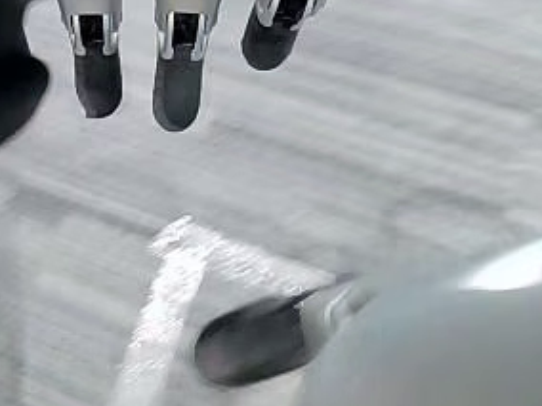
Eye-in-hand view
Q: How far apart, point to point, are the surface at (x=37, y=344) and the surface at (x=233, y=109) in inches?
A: Approx. 11.7 in
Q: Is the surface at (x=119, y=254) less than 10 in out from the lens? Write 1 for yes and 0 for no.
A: 0
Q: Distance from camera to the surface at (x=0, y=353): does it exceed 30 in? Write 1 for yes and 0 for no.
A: 0
